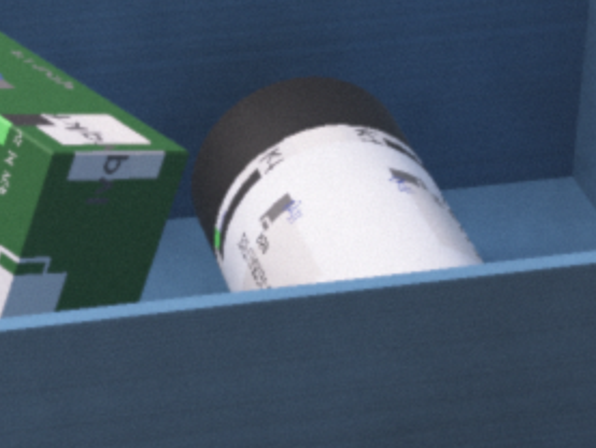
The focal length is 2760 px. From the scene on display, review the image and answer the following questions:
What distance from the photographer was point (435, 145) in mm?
1166

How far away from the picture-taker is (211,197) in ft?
3.474

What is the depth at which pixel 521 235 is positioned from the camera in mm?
1149

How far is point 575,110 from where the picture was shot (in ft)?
3.858

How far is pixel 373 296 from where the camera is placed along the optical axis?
70.5cm

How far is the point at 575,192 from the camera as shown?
3.876 feet

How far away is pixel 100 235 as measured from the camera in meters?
0.809

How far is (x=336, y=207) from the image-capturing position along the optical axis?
3.263 feet
